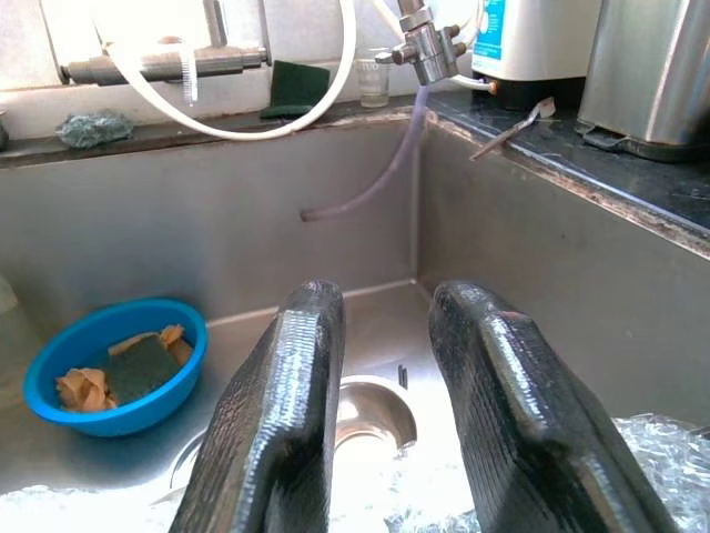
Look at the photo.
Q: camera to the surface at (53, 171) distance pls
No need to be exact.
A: 42 cm
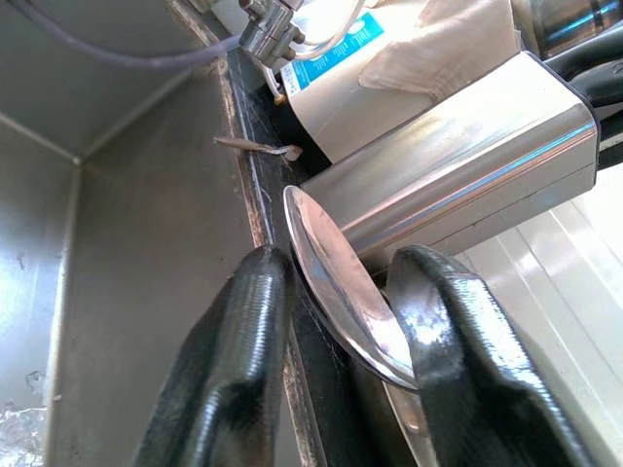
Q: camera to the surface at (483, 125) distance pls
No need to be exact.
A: 30 cm
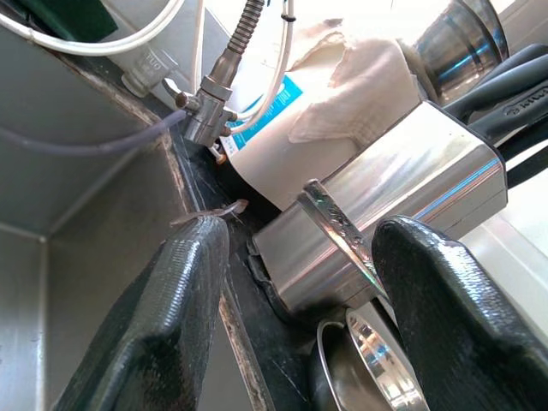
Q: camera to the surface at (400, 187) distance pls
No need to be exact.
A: 30 cm
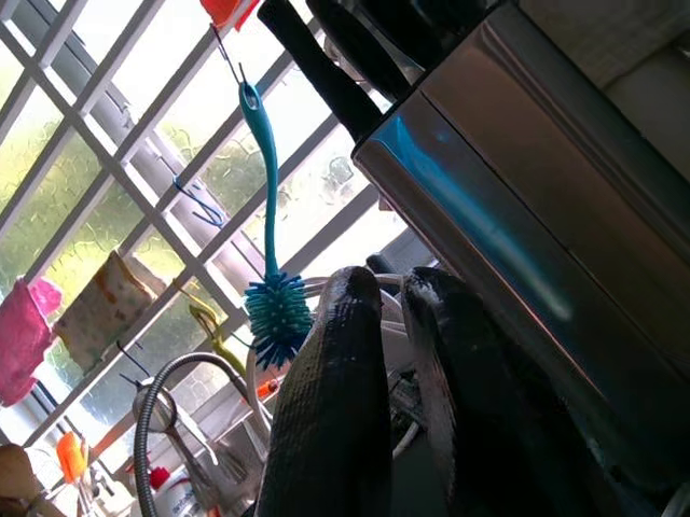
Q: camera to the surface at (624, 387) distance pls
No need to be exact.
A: 20 cm
